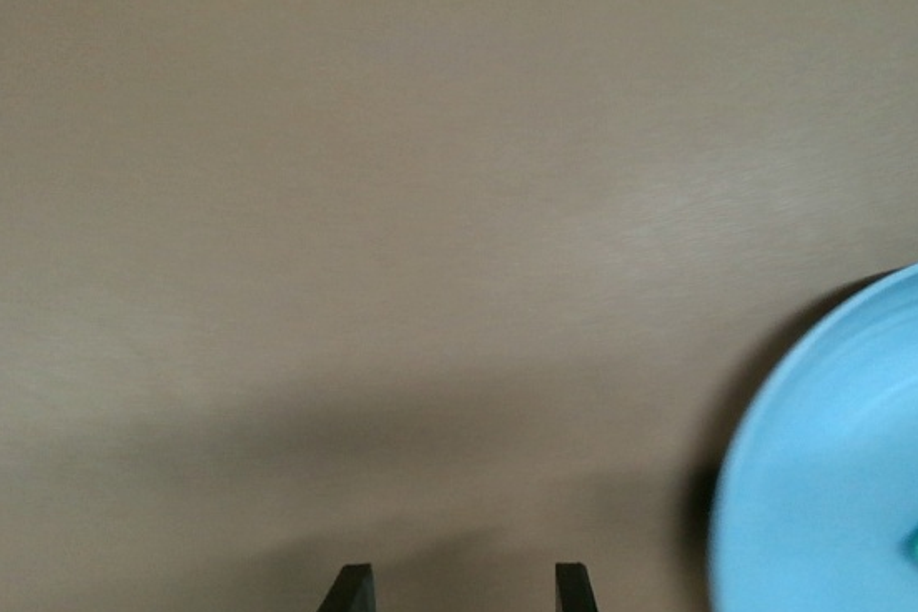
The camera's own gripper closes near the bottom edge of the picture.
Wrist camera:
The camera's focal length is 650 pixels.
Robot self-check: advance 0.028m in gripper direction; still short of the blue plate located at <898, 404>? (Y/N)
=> Y
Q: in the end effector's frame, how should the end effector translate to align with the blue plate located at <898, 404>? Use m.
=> 0.146m right; 0.037m up
